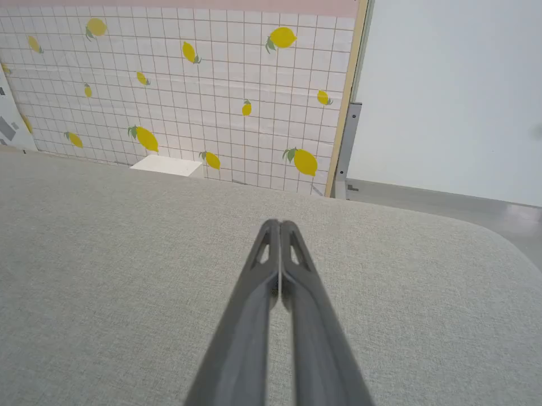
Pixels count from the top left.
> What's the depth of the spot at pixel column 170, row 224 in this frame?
About 13.6 inches
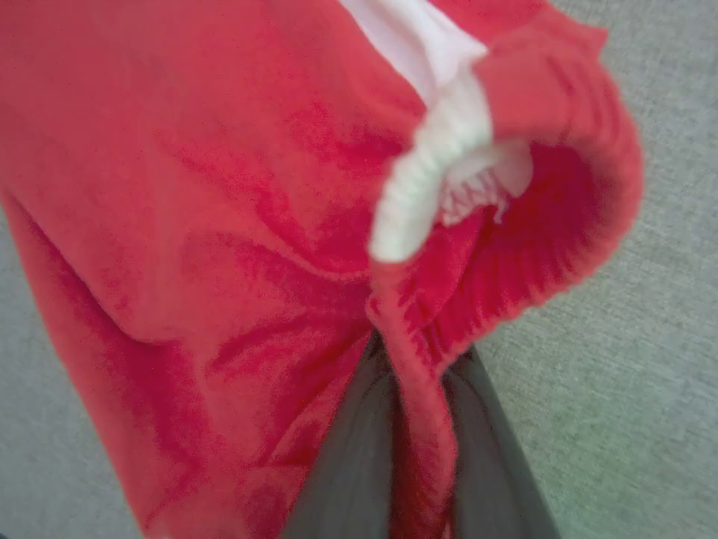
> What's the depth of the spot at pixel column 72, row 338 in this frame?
About 4.8 inches
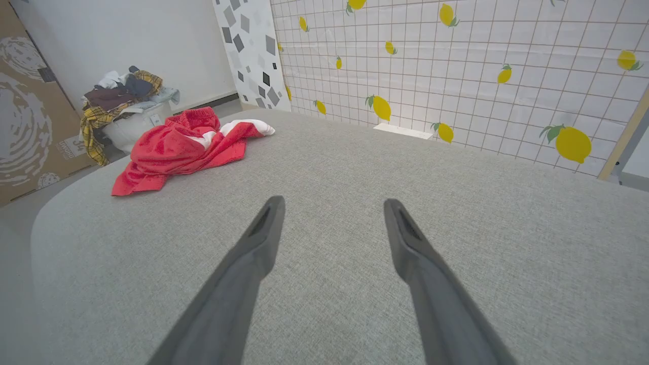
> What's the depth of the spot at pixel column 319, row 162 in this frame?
About 13.6 inches
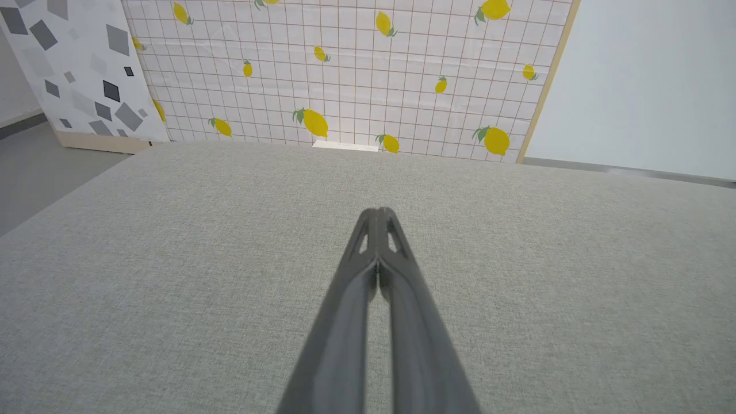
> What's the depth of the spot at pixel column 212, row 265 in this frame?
About 9.0 inches
